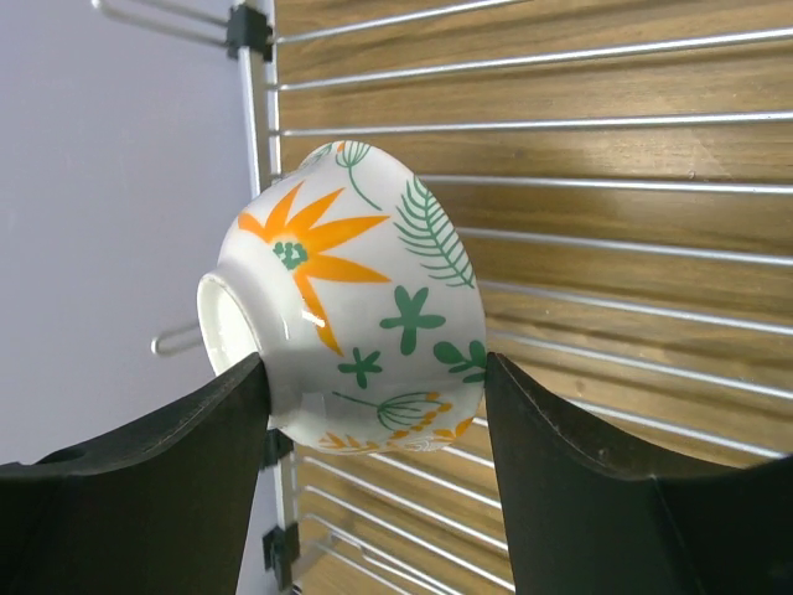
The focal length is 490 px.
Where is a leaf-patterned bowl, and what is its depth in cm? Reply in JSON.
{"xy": [342, 279], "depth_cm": 12.9}
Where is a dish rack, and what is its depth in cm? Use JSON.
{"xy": [601, 145], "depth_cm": 22.4}
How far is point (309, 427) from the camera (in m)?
0.145
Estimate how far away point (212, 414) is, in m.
0.099
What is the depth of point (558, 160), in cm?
23.6
